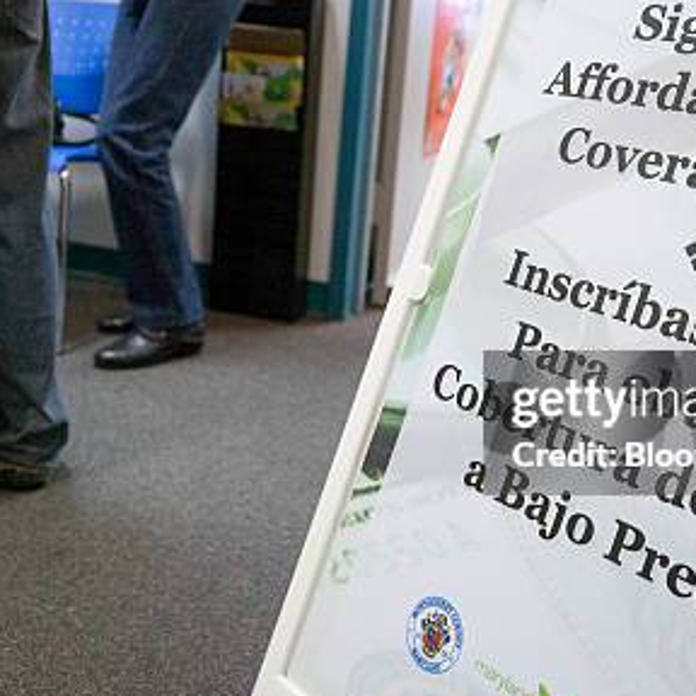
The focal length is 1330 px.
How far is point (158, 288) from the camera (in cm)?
268.3
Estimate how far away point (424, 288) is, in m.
1.362
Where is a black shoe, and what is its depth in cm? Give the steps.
Position in the image: (151, 346)
Opposite edges: (95, 358), (204, 337)
Size in the image = √((204 − 95)² + (358 − 337)²) = 111 px
Actual size ≈ 22.2 cm
Distance from the camera = focal length × actual size ÷ size in the image = 1330 × 22.2 ÷ 111 = 266.0 cm
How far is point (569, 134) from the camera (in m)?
1.310
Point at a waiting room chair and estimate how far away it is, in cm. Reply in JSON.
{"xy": [71, 97], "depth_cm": 308.7}
